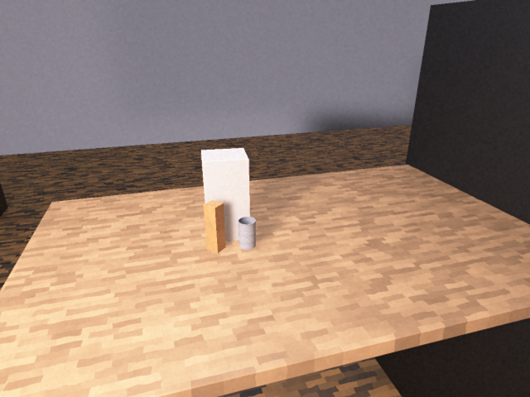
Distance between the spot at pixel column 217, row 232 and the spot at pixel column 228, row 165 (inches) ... 5.5
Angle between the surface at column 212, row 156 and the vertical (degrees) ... 90
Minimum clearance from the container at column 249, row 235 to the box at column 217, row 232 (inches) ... 1.1
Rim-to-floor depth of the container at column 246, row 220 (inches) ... 2.2
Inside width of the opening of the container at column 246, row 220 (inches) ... 1.4
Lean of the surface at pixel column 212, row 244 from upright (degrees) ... 0
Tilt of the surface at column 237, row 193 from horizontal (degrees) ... 90
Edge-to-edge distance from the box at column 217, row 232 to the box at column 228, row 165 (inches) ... 0.2
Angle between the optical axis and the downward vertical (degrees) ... 66
